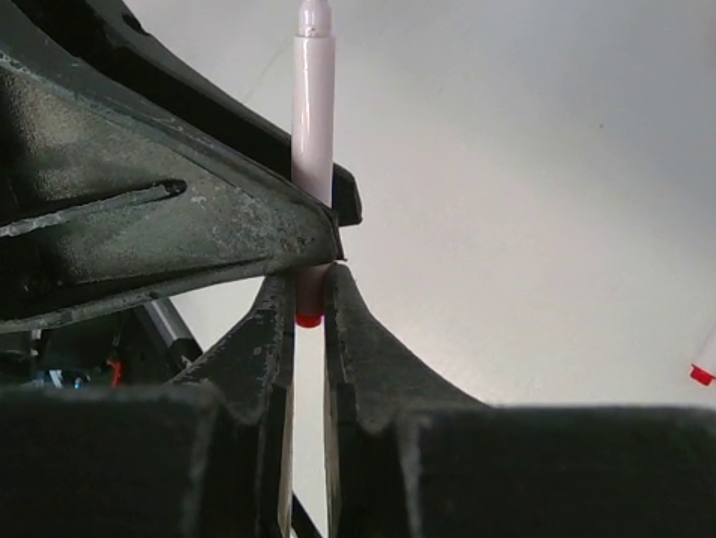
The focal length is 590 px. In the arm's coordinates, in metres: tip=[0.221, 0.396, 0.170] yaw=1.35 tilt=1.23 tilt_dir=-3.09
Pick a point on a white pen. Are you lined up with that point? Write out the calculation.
White pen: pixel (312, 107)
Spot straight below the gripper: (312, 272)
Offset right in the image ≈ 0.020 m
Offset up in the image ≈ 0.031 m
Image right, in the arm's axes = (cos(yaw), sin(yaw)) = (cos(1.35), sin(1.35)) = (0.219, 0.976)
Image up, in the arm's axes = (-sin(yaw), cos(yaw)) = (-0.976, 0.219)
Move = offset right · image right + offset up · image up = 0.020 · (0.219, 0.976) + 0.031 · (-0.976, 0.219) = (-0.026, 0.026) m
Target = tip + move = (0.221, 0.396) + (-0.026, 0.026) = (0.195, 0.422) m
Length of the move = √((-0.026)² + 0.026²) = 0.037 m
Lined up (within 0.02 m)? 0.037 ≥ 0.02, so no
